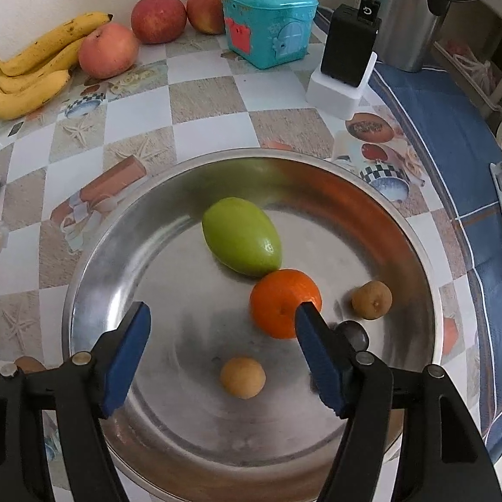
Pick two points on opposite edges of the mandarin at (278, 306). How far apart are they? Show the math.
Real size ≈ 3.9 cm
Edges: (258, 328), (309, 276)
Apparent size = √((309 - 258)² + (328 - 276)²) = 73 px
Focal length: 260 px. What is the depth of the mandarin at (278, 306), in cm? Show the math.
Depth = focal length · real size / apparent size = 260 · 3.9 / 73 = 13.9 cm
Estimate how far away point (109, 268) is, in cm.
15.9
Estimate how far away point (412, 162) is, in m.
0.189
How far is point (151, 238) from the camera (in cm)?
17.3
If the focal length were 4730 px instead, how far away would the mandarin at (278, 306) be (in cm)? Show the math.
Depth = focal length · real size / apparent size = 4730 · 3.9 / 73 = 252.7 cm
